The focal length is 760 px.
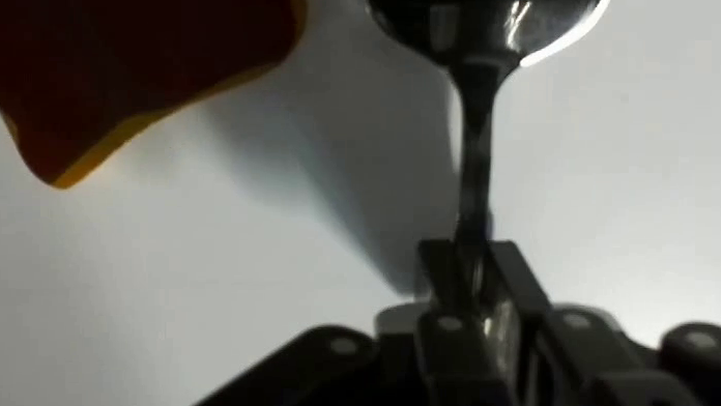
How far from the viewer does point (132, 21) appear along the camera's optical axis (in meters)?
0.139

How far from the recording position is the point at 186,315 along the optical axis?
0.171 metres

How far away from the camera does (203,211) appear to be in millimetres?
163

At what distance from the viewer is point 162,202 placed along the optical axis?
0.529 feet

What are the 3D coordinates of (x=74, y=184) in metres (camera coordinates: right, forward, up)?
(-0.060, 0.158, 0.004)

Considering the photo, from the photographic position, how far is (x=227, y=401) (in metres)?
0.106

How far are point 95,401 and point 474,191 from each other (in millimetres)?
101

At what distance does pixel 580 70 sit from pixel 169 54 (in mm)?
84

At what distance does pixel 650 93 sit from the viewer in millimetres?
163

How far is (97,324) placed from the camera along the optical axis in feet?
0.558

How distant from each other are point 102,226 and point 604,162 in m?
0.110

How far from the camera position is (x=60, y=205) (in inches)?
6.29

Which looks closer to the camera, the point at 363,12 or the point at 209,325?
the point at 363,12

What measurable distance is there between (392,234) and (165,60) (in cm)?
6.2

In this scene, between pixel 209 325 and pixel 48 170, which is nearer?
pixel 48 170

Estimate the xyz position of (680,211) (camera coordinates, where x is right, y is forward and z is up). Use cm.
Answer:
(7.2, 17.3, -0.2)

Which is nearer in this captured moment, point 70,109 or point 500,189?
point 70,109

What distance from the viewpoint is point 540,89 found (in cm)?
16.1

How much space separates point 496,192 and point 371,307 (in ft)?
0.126

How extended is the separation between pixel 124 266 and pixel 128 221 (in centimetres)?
1.1

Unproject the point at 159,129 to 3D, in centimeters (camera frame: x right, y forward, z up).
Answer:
(-4.2, 15.6, 1.5)
